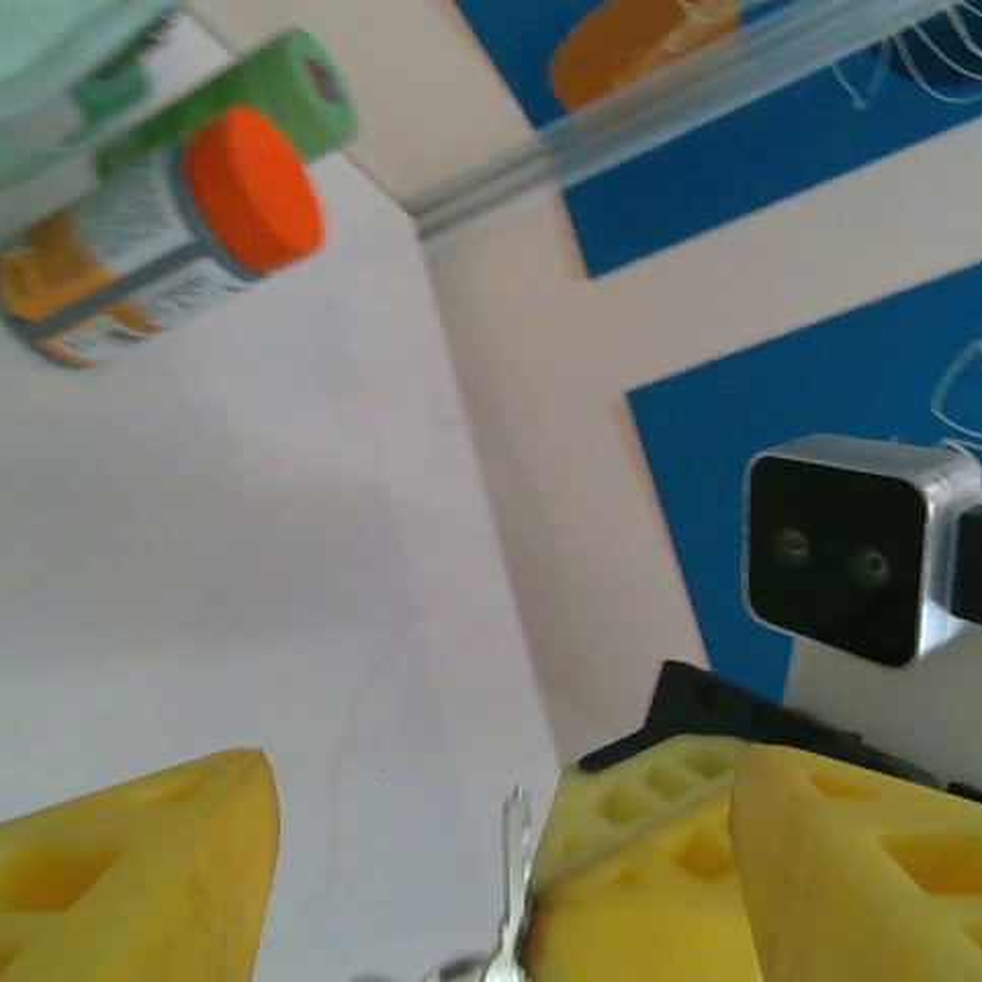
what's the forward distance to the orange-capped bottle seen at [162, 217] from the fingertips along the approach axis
19.8 centimetres
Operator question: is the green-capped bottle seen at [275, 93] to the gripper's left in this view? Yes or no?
Yes
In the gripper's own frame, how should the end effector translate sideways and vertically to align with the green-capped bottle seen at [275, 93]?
Left by 9.0 centimetres; up by 7.7 centimetres
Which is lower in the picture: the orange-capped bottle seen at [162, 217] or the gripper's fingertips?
The gripper's fingertips
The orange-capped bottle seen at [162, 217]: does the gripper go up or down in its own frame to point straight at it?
Up
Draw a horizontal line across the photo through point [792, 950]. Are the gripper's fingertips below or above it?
Above
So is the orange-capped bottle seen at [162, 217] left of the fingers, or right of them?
Left
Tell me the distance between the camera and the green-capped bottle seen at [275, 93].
32.1 centimetres
